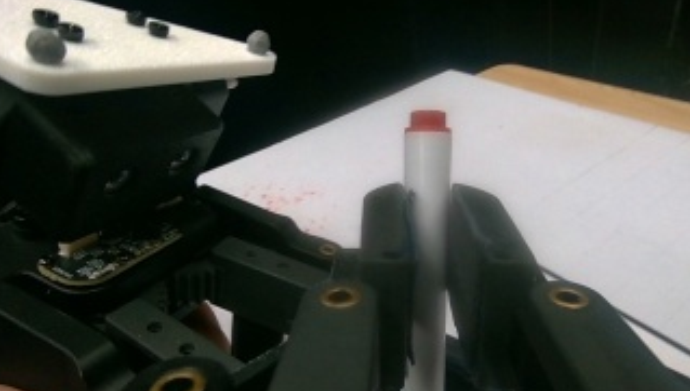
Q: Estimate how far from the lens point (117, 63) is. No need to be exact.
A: About 11cm.
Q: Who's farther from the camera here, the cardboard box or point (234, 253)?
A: This photo doesn't show any cardboard box.
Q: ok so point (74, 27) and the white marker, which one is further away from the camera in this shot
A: Point (74, 27), by depth.
